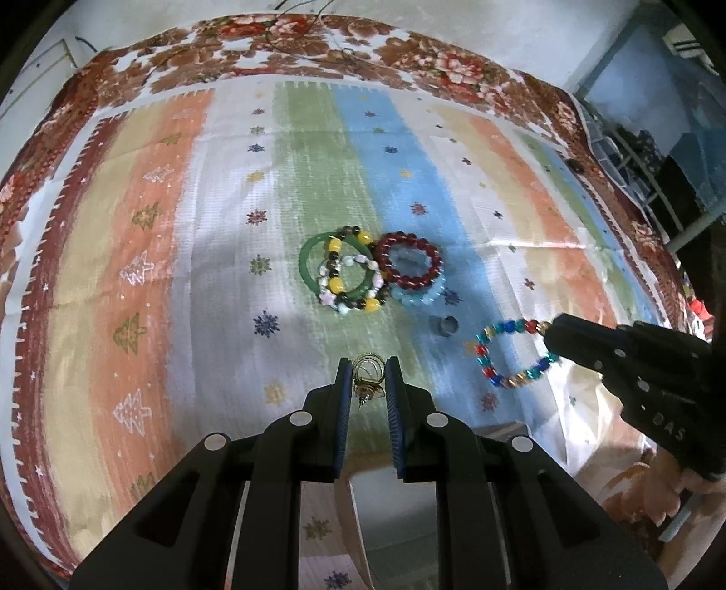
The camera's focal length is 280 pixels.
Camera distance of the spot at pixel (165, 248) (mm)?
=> 222 mm
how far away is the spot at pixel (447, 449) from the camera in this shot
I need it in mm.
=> 66 mm
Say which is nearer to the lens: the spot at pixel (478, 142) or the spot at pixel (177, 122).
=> the spot at pixel (177, 122)
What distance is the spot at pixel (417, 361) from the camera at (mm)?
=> 252 mm
